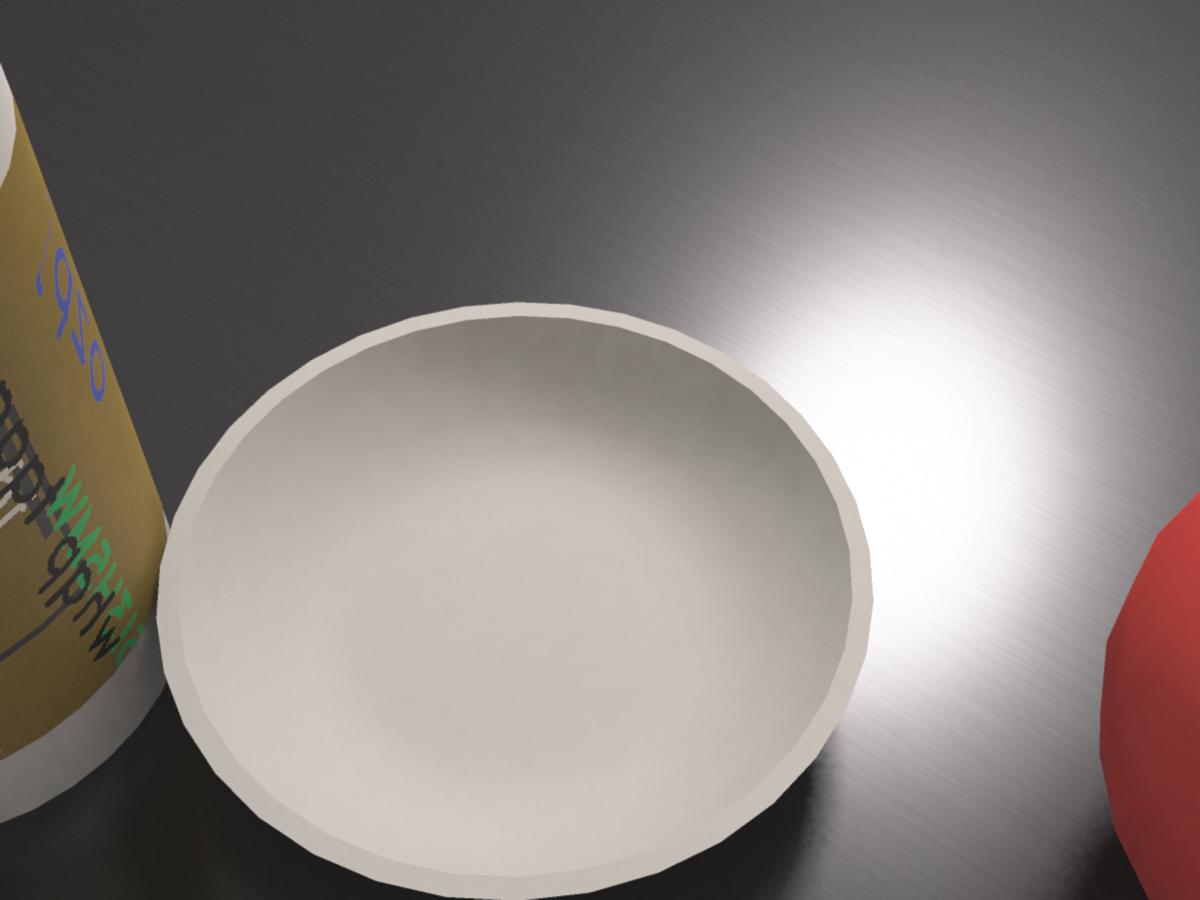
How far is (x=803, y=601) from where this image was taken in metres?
0.220

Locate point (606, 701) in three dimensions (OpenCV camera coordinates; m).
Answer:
(0.001, 0.036, 0.220)

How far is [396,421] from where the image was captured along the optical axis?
244 millimetres

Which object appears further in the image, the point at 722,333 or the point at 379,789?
the point at 722,333

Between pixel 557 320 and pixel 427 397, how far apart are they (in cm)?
2.4

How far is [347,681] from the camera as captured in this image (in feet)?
0.727

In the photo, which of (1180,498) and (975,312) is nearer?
(1180,498)

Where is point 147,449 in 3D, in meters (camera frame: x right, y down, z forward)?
(-0.075, 0.000, 0.254)

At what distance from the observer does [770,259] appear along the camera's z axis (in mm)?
283

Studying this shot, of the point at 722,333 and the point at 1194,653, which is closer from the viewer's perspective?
the point at 1194,653

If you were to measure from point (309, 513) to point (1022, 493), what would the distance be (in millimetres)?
115

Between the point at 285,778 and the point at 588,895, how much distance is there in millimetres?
44

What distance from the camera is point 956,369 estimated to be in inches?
10.48

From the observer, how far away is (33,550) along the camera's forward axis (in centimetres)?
18.3

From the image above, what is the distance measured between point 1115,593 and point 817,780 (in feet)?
0.193

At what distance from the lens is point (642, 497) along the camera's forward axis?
242 millimetres

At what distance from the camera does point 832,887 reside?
0.679 ft
